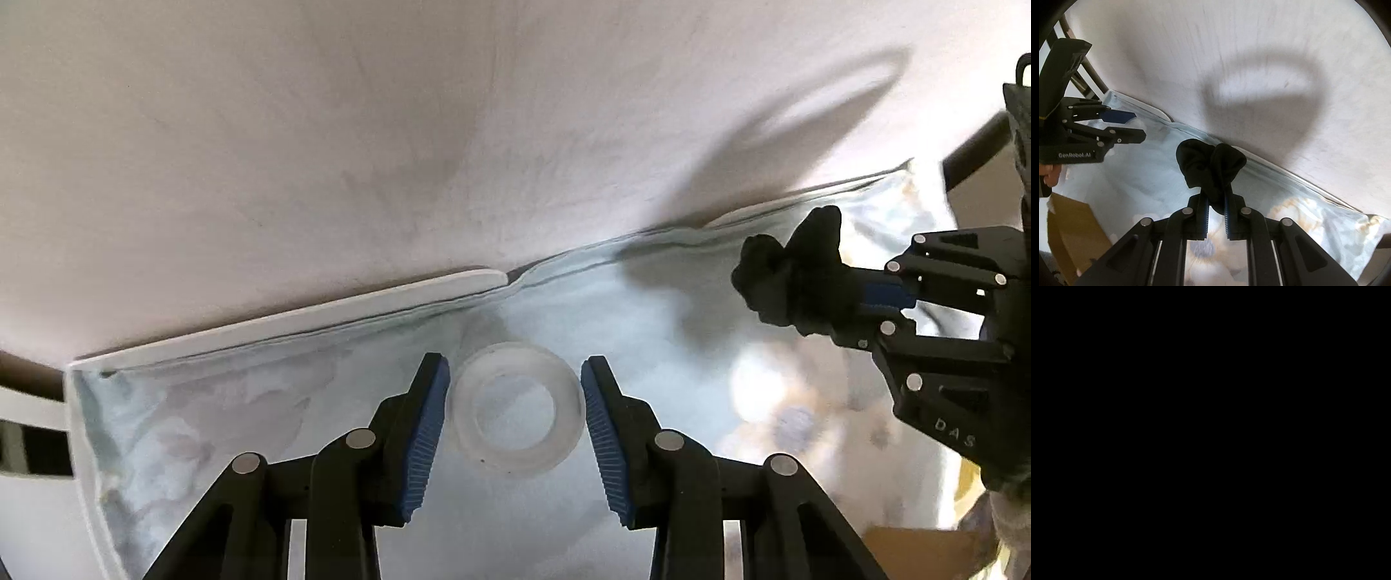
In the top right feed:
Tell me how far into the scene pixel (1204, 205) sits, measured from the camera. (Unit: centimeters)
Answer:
8.1 cm
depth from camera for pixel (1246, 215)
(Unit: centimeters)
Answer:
6.7 cm
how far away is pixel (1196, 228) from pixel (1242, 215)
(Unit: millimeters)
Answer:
26 mm
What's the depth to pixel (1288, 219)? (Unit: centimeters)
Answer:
6.0 cm
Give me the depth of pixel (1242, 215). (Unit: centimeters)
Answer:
6.8 cm
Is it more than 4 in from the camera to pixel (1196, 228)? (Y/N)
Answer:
N
